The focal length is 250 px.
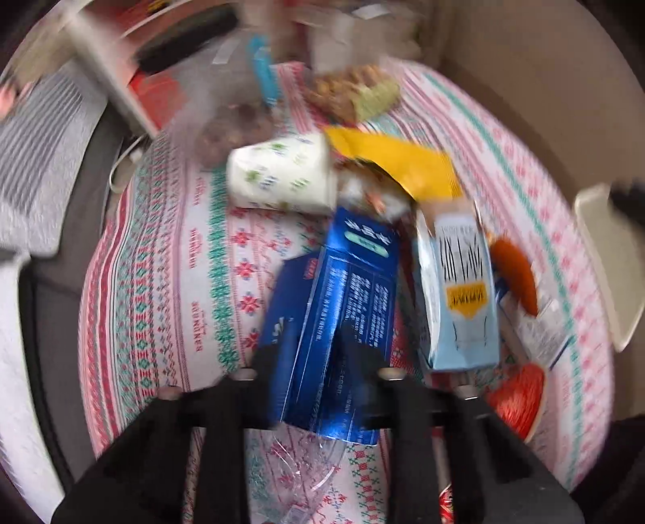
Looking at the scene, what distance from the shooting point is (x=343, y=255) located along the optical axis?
15.3cm

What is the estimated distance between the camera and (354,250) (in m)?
0.158

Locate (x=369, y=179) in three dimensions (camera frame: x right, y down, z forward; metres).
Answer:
(0.036, -0.062, 0.167)

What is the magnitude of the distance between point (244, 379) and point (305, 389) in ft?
0.155

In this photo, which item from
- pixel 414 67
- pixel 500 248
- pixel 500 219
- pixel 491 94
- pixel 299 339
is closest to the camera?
pixel 299 339

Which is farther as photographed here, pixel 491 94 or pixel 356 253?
pixel 491 94

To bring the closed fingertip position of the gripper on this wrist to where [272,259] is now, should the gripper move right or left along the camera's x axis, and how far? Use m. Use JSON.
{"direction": "left", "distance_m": 0.036}

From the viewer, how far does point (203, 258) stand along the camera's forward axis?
200 millimetres

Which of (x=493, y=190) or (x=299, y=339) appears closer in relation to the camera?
(x=299, y=339)

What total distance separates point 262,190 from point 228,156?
0.273ft

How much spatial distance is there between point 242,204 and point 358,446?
0.678ft

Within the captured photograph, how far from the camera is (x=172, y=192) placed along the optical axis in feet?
0.800

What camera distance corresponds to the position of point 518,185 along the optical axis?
0.640 feet

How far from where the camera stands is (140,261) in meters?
0.208

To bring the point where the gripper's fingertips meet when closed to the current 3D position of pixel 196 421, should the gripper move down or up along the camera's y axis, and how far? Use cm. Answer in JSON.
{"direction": "down", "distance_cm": 1.9}

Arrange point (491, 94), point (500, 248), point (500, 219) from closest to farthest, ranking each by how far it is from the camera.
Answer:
point (500, 248)
point (500, 219)
point (491, 94)

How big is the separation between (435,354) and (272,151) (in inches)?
7.13

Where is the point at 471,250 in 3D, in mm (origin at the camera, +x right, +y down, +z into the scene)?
(105, -11, 147)

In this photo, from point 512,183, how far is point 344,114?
7.80 inches

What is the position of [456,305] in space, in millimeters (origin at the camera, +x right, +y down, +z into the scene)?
(90, 26, 143)

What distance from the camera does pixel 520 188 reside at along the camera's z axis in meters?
0.194

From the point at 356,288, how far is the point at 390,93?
0.219 m

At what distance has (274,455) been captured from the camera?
142 mm

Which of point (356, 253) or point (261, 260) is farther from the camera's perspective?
point (261, 260)

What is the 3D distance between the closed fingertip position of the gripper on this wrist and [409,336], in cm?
7.6

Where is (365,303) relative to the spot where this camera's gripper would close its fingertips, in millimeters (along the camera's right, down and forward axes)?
(28, -13, 14)

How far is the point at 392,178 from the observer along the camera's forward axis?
165 millimetres
